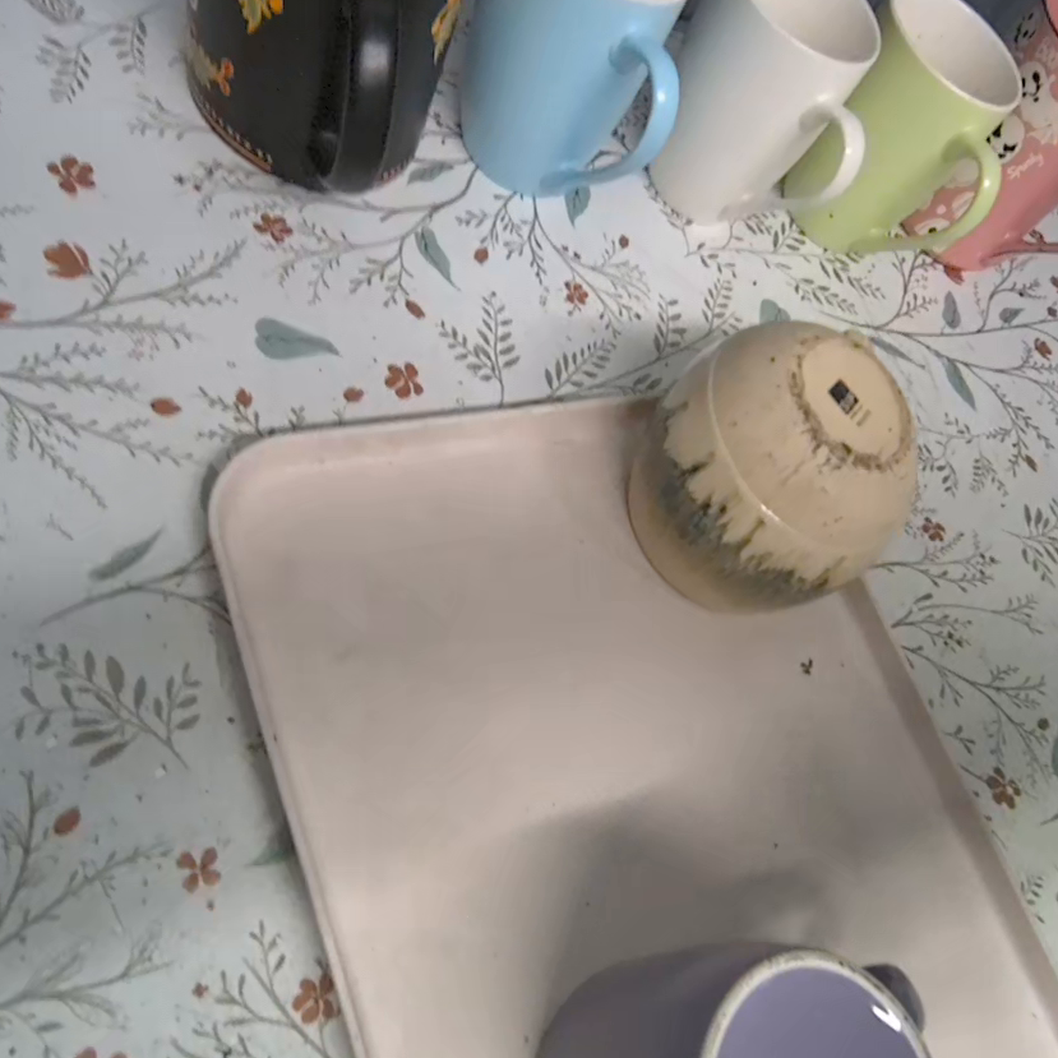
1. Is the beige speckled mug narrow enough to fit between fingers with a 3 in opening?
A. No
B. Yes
A
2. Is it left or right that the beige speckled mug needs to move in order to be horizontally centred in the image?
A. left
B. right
A
